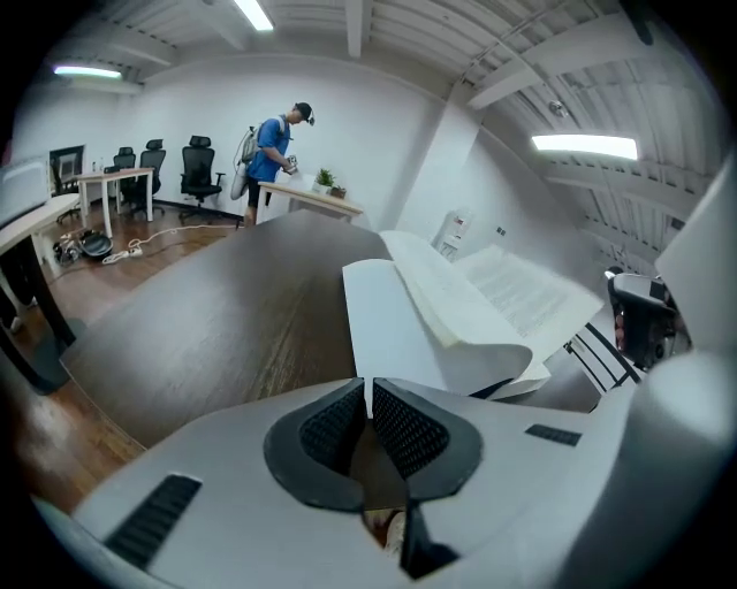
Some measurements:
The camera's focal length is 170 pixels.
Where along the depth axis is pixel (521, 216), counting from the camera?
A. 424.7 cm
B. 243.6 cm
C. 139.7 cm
B
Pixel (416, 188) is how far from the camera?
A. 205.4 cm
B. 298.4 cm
A
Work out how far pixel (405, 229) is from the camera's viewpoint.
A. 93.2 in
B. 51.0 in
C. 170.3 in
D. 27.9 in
A
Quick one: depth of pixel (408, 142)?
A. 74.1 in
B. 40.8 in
A
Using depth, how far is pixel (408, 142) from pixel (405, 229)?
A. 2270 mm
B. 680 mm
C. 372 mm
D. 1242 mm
D
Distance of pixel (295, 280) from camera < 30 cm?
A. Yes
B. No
A
